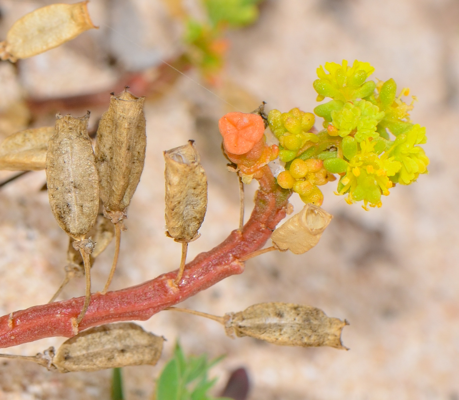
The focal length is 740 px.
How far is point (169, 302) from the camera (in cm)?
7.5
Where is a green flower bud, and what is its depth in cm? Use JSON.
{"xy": [388, 93], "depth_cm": 7.3}
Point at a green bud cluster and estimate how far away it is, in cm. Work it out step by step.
Location: (352, 137)
Opposite edges: (279, 139), (425, 134)
Apparent size = √((425 - 279)² + (139 - 134)²) = 146 px
True size ≈ 1.4 cm
Depth = focal length · true size / apparent size = 740 · 1.4 / 146 = 7.1 cm
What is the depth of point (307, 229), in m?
0.070
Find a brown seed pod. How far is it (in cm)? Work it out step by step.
Location: (120, 152)
Opposite edges: (114, 222), (126, 90)
Apparent size = √((126 - 114)² + (222 - 90)²) = 133 px
True size ≈ 1.3 cm
Depth = focal length · true size / apparent size = 740 · 1.3 / 133 = 7.2 cm
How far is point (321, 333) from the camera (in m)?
0.078
